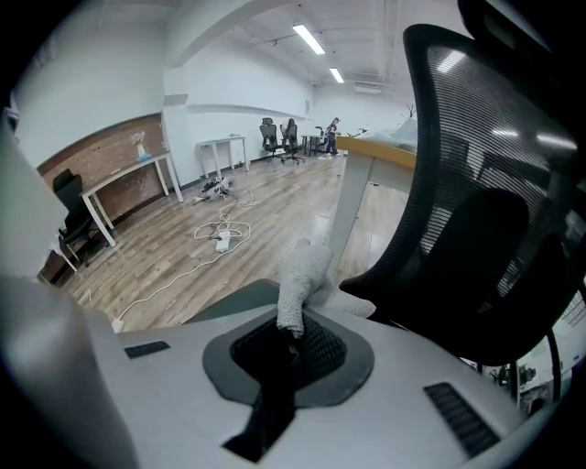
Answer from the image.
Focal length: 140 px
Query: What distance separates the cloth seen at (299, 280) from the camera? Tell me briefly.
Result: Roughly 11 cm from the viewpoint.
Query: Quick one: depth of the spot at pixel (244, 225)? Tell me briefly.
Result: Depth: 125 cm.
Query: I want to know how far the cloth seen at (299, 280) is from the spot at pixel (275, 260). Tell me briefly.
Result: That's roughly 87 cm.
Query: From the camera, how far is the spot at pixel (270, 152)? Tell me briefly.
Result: Estimated at 379 cm.
